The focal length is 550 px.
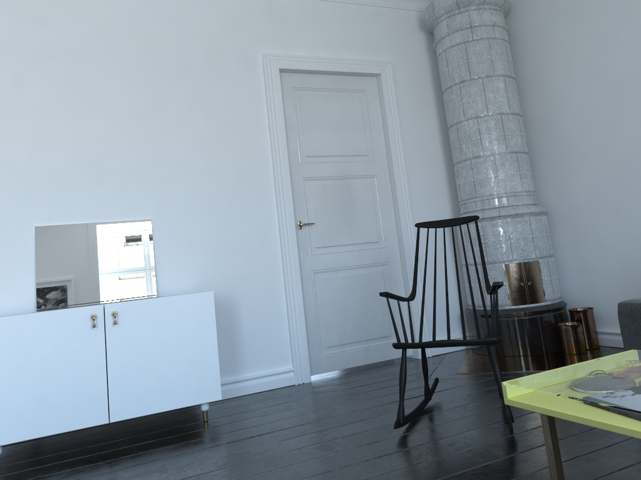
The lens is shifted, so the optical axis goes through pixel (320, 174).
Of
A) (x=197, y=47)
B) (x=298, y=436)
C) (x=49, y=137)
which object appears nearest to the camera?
(x=298, y=436)

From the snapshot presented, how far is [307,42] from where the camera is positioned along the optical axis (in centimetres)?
448

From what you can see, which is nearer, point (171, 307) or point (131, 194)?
point (171, 307)

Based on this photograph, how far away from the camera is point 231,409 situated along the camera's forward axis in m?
3.37

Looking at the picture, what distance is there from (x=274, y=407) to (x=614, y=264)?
2.57 meters

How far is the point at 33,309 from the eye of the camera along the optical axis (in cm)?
333

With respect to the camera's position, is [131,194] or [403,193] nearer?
[131,194]

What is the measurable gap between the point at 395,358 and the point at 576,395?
5071 millimetres

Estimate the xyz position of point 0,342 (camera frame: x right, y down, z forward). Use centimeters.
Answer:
(-160, 84, 276)

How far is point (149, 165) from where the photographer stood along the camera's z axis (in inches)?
149

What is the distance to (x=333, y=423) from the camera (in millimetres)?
2846

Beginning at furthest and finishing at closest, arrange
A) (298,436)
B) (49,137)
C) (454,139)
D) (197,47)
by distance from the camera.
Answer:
(454,139)
(197,47)
(49,137)
(298,436)

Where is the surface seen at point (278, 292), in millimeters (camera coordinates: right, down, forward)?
(-305, 855, 3976)

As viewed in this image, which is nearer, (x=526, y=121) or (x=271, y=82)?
(x=271, y=82)

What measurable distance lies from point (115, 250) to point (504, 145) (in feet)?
9.64

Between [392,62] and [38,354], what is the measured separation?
11.2ft

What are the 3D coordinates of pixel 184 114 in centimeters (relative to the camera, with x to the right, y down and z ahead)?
(-97, -43, 395)

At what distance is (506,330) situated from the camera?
13.3ft

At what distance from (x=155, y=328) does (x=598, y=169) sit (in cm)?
323

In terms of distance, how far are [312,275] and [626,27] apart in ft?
9.29

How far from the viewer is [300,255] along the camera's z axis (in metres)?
4.16

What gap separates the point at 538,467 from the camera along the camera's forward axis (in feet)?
6.60

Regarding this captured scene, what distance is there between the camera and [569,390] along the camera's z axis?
7958 millimetres
